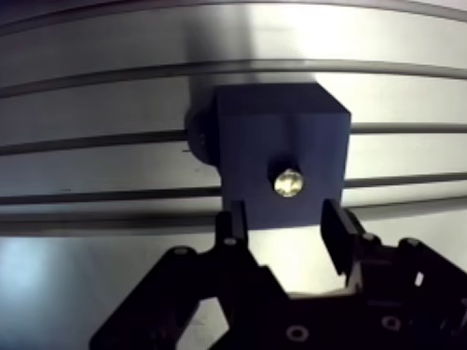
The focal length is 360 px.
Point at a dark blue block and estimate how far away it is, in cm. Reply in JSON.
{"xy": [281, 130], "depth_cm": 19.1}
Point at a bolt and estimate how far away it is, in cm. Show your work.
Location: (287, 181)
Endpoints: (279, 193), (299, 173)
Size in the image = √((299 − 279)² + (193 − 173)²) = 28 px
Real size ≈ 1.6 cm
Depth = focal length × real size / size in the image = 360 × 1.6 / 28 = 20.6 cm
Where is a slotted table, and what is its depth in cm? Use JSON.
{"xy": [89, 101], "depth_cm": 24.9}
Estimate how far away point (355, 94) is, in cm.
25.2
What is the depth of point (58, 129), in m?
0.26
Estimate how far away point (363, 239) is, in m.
0.13
